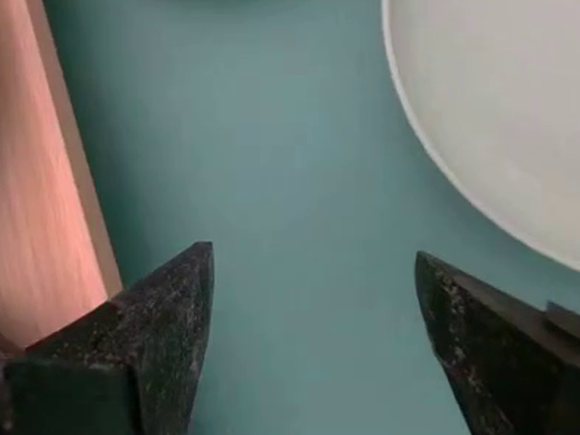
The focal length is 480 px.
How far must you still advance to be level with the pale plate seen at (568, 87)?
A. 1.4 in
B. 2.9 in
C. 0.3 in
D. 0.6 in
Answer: B
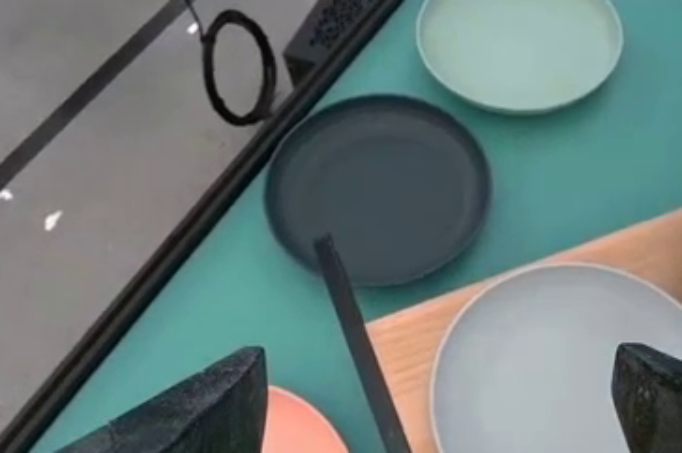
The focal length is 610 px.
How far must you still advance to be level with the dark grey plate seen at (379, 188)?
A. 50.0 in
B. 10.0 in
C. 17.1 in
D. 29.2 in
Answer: C
